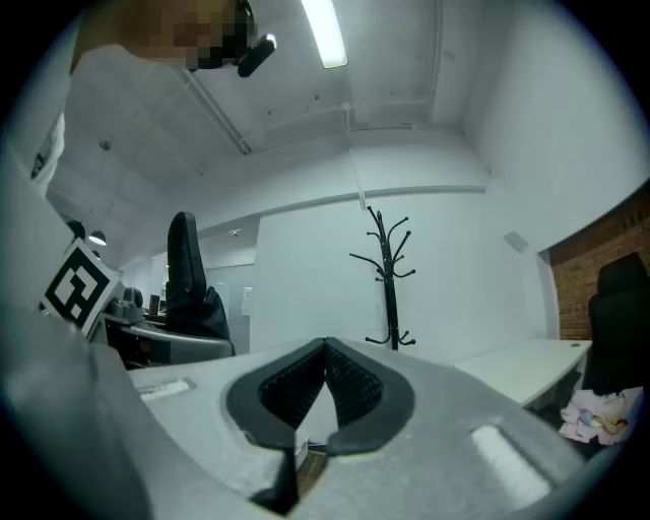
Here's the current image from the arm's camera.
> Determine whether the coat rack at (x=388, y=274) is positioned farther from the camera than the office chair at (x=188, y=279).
yes
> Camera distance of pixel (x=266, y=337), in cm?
That's 119.3 centimeters.
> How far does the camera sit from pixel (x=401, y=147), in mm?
Roughly 1431 millimeters from the viewpoint.
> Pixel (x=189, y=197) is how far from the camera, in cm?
Roughly 251.9 centimeters from the viewpoint.
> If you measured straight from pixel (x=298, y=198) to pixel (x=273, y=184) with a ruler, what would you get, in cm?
Best guess: 52.3 centimeters.
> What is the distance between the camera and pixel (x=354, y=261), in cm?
About 120.6 centimeters.
